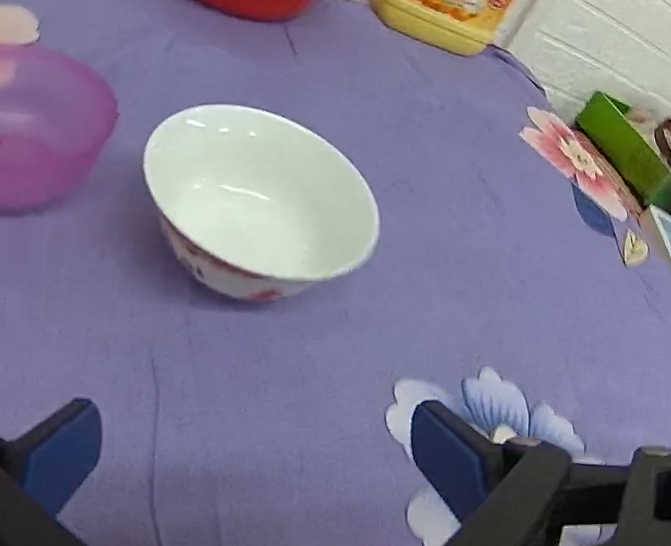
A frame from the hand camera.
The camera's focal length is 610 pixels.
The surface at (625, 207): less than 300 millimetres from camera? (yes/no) No
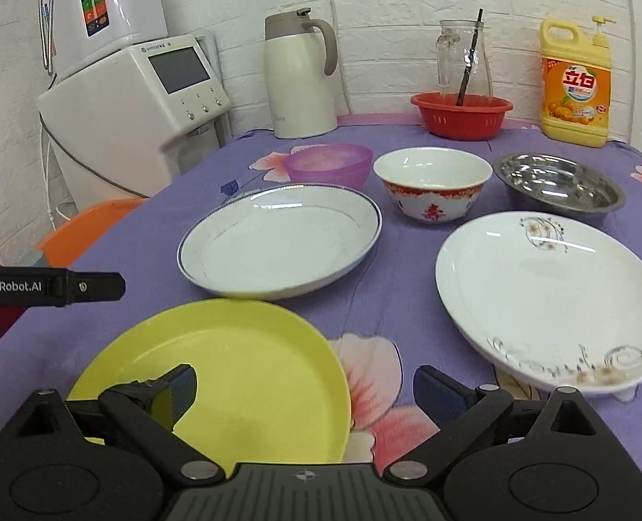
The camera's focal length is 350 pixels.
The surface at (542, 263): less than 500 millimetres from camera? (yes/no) Yes
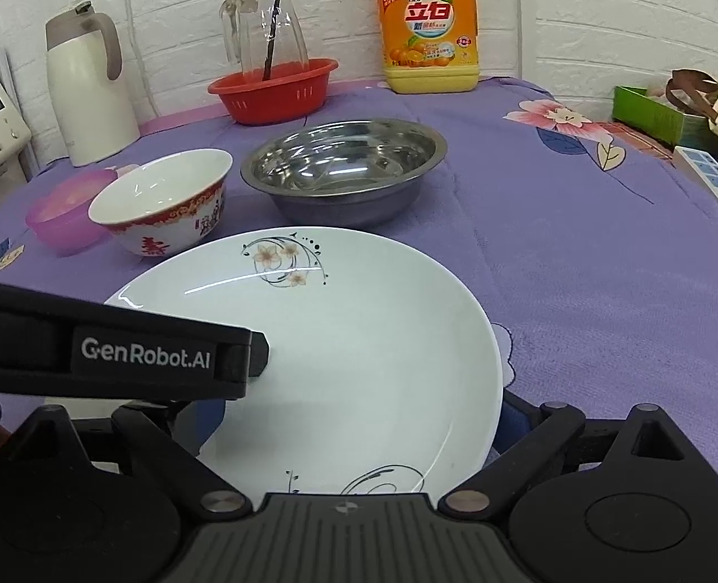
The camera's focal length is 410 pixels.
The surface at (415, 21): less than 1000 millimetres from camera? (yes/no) Yes
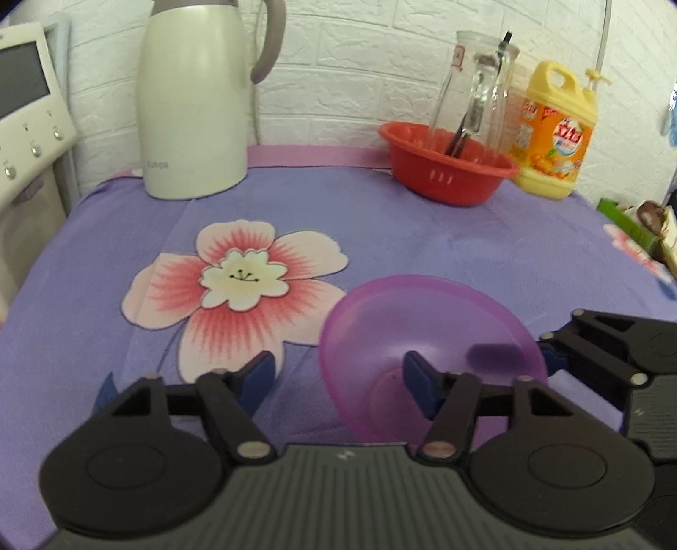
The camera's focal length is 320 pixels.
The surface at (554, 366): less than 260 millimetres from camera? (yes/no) Yes
